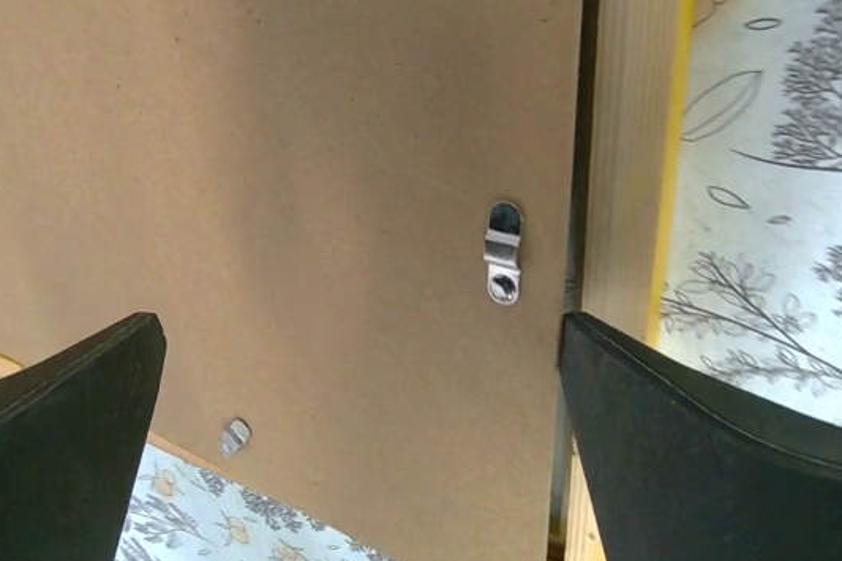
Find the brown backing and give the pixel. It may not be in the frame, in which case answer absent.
<176, 87>

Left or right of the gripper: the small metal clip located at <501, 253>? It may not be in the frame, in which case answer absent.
In this image, the small metal clip located at <501, 253> sits on the gripper's right.

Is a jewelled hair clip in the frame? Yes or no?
No.

